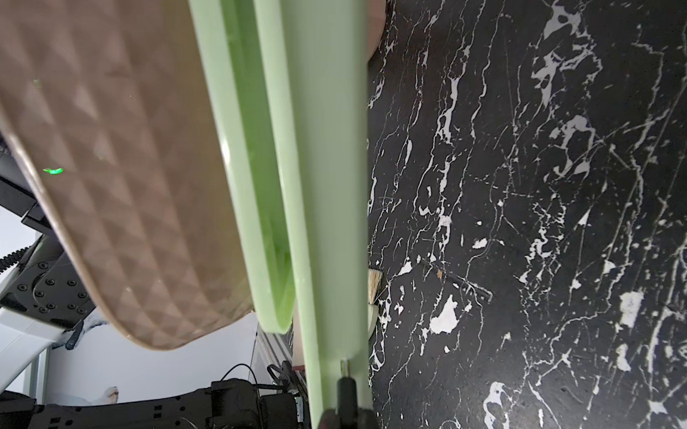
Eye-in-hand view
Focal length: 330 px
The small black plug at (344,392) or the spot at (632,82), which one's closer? small black plug at (344,392)
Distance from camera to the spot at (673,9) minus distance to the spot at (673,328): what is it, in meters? 0.027
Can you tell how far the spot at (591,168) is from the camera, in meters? 0.220
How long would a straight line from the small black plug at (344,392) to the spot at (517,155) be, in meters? 0.248
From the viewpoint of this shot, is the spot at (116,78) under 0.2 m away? Yes.
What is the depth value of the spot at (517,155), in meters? 0.270
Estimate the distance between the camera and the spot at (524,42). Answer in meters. 0.282
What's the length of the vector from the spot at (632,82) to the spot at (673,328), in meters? 0.140
